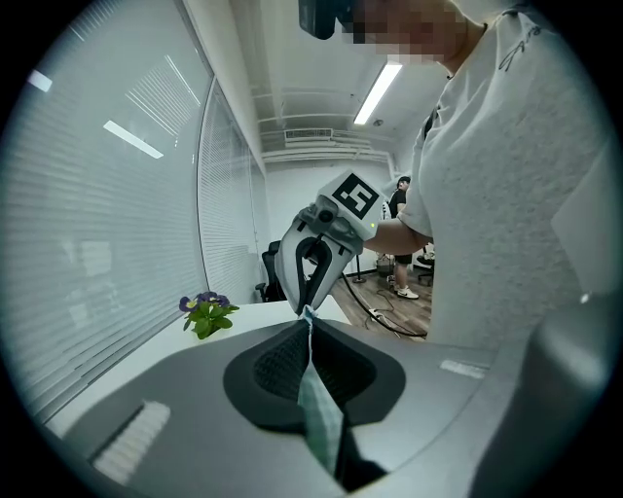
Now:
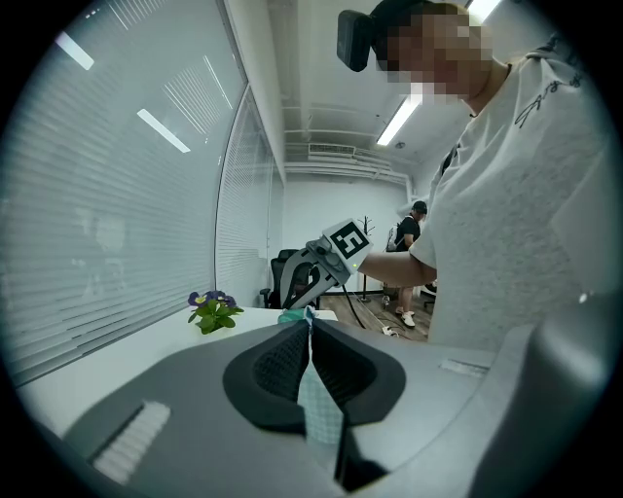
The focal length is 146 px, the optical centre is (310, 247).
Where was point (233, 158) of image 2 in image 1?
[207, 154]
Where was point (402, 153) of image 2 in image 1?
[381, 130]
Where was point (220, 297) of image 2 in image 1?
[212, 297]
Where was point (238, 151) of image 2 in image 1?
[211, 147]
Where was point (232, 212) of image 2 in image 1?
[214, 211]
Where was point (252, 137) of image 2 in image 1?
[225, 131]
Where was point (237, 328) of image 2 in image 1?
[234, 328]
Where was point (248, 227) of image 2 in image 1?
[233, 223]
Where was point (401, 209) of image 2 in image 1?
[386, 187]
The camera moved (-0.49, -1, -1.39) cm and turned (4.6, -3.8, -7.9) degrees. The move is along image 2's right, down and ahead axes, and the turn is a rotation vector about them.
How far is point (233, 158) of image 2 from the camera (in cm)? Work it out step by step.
Same point in image 1: (207, 154)
Lens distortion: too large to triangulate
Depth ≈ 80.9 cm
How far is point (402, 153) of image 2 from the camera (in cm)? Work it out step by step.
Same point in image 1: (381, 130)
Lens distortion: too large to triangulate
Depth ≈ 250.1 cm
